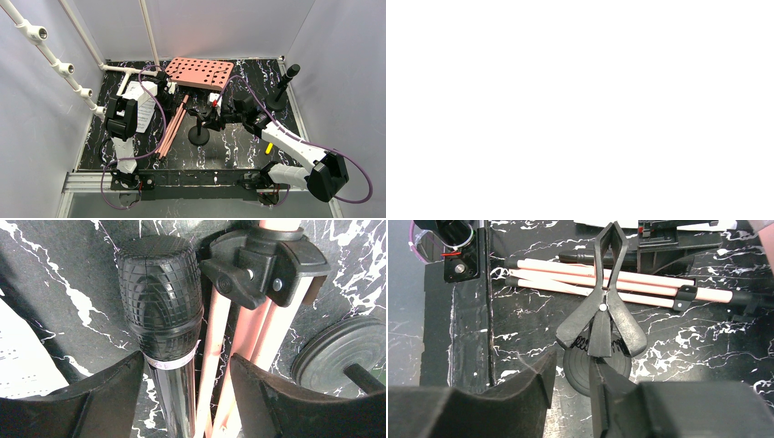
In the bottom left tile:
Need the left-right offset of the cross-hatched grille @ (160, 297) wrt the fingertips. 0.010 metres left
